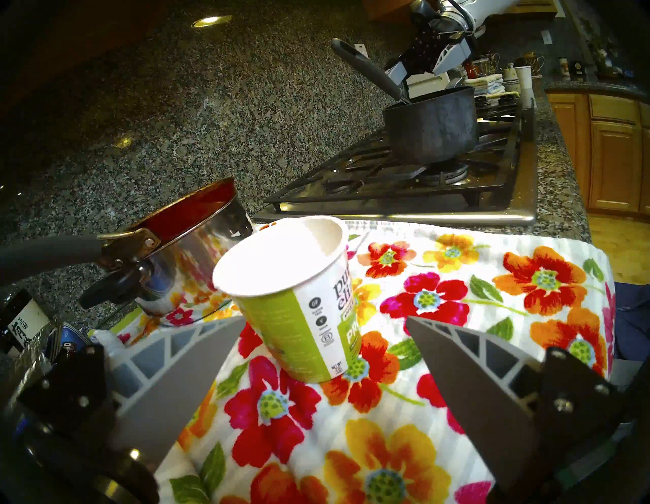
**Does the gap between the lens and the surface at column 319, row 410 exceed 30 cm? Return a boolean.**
False

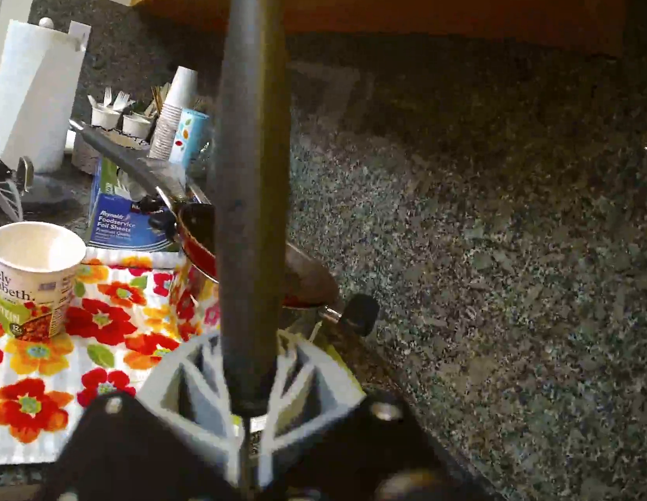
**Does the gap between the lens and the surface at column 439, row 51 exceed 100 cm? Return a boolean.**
False

